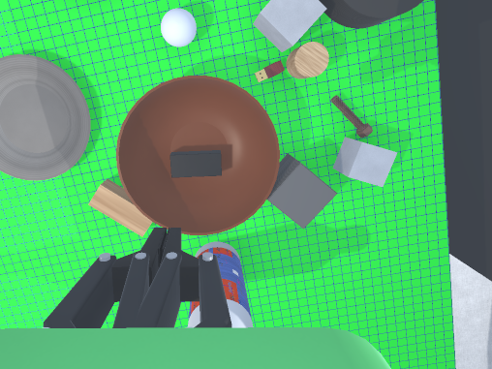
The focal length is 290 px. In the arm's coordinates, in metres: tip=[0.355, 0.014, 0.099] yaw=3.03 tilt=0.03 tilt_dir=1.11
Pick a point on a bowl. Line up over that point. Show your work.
Bowl: at (198, 128)
Spot straight below the gripper: (190, 161)
Error right in the image ~ 0.009 m
Error up in the image ~ 0.037 m
Image right, in the arm's axes = (cos(yaw), sin(yaw)) = (cos(3.03), sin(3.03)) = (-0.994, 0.111)
Image up, in the arm's axes = (-sin(yaw), cos(yaw)) = (-0.111, -0.994)
Move = error right * image right + error up * image up = 0.009 * (-0.994, 0.111) + 0.037 * (-0.111, -0.994) = (-0.013, -0.036) m
Goal = tip + move = (0.355, 0.014) + (-0.013, -0.036) = (0.342, -0.022) m
Distance to move = sqrt((-0.013)**2 + (-0.036)**2) = 0.038 m
Lined up to begin with (within 0.02 m)? 0.038 >= 0.02, so no
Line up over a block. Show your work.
Block: at (196, 164)
Spot straight below the gripper: (190, 161)
Error right in the image ~ 0.006 m
Error up in the image ~ -0.003 m
Image right, in the arm's axes = (cos(yaw), sin(yaw)) = (cos(3.03), sin(3.03)) = (-0.994, 0.111)
Image up, in the arm's axes = (-sin(yaw), cos(yaw)) = (-0.111, -0.994)
Move = error right * image right + error up * image up = 0.006 * (-0.994, 0.111) + (-0.003) * (-0.111, -0.994) = (-0.006, 0.004) m
Goal = tip + move = (0.355, 0.014) + (-0.006, 0.004) = (0.349, 0.018) m
Distance to move = sqrt((-0.006)**2 + 0.004**2) = 0.007 m
Lined up to begin with (within 0.02 m)? 0.007 < 0.02, so yes
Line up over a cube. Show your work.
Cube: at (299, 192)
Spot straight below the gripper: (190, 161)
Error right in the image ~ 0.122 m
Error up in the image ~ -0.030 m
Image right, in the arm's axes = (cos(yaw), sin(yaw)) = (cos(3.03), sin(3.03)) = (-0.994, 0.111)
Image up, in the arm's axes = (-sin(yaw), cos(yaw)) = (-0.111, -0.994)
Move = error right * image right + error up * image up = 0.122 * (-0.994, 0.111) + (-0.030) * (-0.111, -0.994) = (-0.118, 0.043) m
Goal = tip + move = (0.355, 0.014) + (-0.118, 0.043) = (0.237, 0.057) m
Distance to move = sqrt((-0.118)**2 + 0.043**2) = 0.126 m
Lined up to begin with (within 0.02 m)? 0.126 >= 0.02, so no
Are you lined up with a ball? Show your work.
Ball: at (178, 27)
Spot straight below the gripper: (190, 161)
Error right in the image ~ -0.009 m
Error up in the image ~ 0.148 m
Image right, in the arm's axes = (cos(yaw), sin(yaw)) = (cos(3.03), sin(3.03)) = (-0.994, 0.111)
Image up, in the arm's axes = (-sin(yaw), cos(yaw)) = (-0.111, -0.994)
Move = error right * image right + error up * image up = -0.009 * (-0.994, 0.111) + 0.148 * (-0.111, -0.994) = (-0.007, -0.148) m
Goal = tip + move = (0.355, 0.014) + (-0.007, -0.148) = (0.348, -0.134) m
Distance to move = sqrt((-0.007)**2 + (-0.148)**2) = 0.148 m
Lined up (within 0.02 m)? 0.148 >= 0.02, so no
